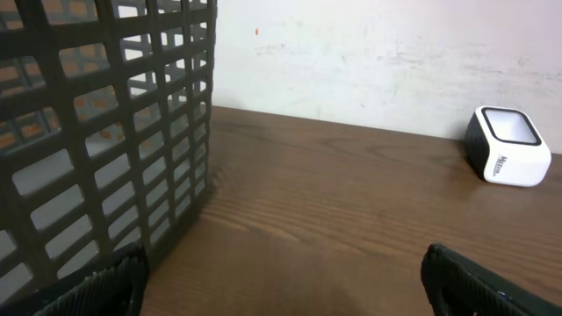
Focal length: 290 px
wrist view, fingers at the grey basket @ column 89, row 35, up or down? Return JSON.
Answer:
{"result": "up"}
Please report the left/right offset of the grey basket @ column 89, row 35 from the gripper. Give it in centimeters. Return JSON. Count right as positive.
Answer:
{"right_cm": -9.5}
